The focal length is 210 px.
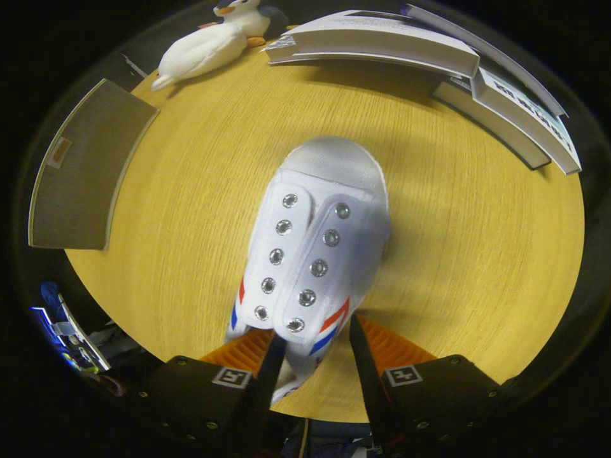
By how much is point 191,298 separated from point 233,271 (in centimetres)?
6.9

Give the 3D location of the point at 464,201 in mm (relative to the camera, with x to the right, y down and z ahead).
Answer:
(137, -30, 141)

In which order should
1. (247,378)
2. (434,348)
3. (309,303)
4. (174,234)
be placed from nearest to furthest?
(247,378), (309,303), (434,348), (174,234)

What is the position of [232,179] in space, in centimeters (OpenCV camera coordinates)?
(-7.1, -5.6, 18.9)

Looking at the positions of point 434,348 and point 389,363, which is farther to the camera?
point 434,348

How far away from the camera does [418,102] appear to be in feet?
0.506

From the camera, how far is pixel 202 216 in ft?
0.634

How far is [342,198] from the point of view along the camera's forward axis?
111 millimetres

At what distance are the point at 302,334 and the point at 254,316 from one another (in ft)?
0.104

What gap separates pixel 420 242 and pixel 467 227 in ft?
0.161

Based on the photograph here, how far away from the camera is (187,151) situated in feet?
0.674

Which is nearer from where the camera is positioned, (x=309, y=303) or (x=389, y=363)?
(x=389, y=363)

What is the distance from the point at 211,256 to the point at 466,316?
0.252 meters

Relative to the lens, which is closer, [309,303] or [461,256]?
[309,303]

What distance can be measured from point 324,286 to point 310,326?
1.10 inches

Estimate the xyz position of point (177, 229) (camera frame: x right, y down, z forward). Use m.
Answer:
(-0.141, 0.000, 0.199)

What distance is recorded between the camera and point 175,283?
0.641 feet

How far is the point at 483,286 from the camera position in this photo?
13.1cm

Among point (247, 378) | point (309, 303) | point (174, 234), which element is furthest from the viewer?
point (174, 234)

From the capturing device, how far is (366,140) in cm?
16.5

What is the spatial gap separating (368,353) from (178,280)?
0.672 feet

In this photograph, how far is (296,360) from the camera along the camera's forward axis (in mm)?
106

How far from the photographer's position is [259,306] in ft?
0.376
